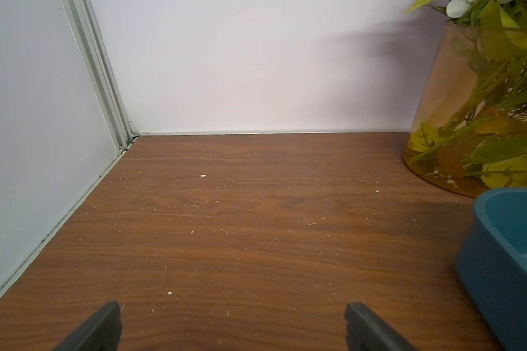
Measured along the approach axis, the fingertips are short of the amber vase at pixel 483,135 by 192 mm.
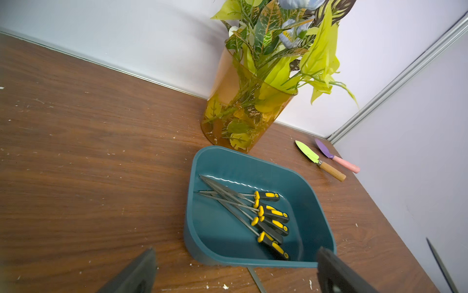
Measured along the approach axis, the fingertips are short of the amber vase at pixel 246,104 by 265 mm.
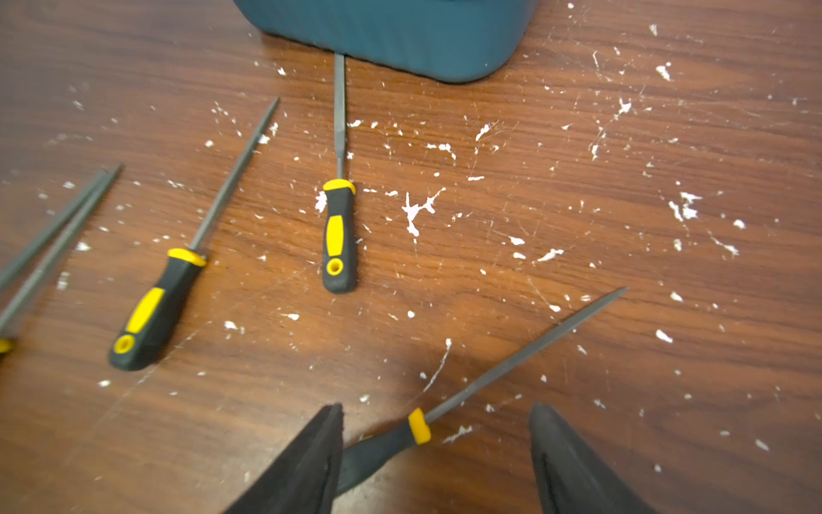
Measured along the approach axis, the fingertips are short of the dark teal storage box at pixel 443,40 by 139 mm.
